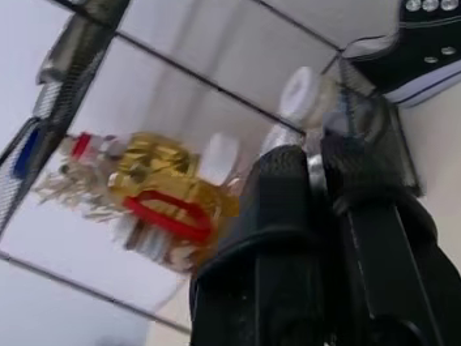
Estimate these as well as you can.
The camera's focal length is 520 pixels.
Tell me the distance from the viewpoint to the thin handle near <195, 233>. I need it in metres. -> About 0.547 m
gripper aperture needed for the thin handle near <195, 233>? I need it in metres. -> About 0.034 m
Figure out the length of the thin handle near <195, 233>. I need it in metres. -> About 0.098 m
